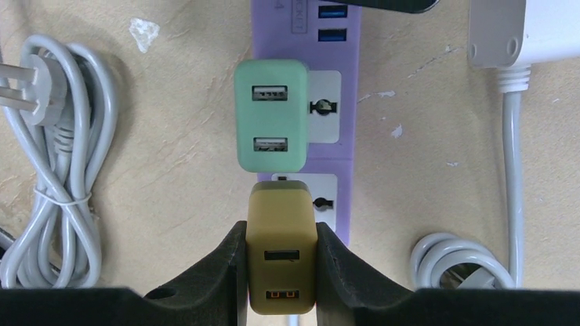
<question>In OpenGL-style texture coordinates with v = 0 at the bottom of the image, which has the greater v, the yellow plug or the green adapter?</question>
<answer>the green adapter</answer>
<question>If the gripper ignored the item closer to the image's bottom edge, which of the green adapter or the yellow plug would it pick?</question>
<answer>the green adapter</answer>
